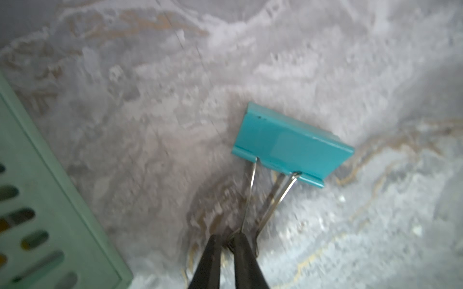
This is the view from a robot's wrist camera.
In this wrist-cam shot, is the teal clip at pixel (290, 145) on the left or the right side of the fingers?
right
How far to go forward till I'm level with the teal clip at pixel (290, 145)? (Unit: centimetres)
0.9 centimetres
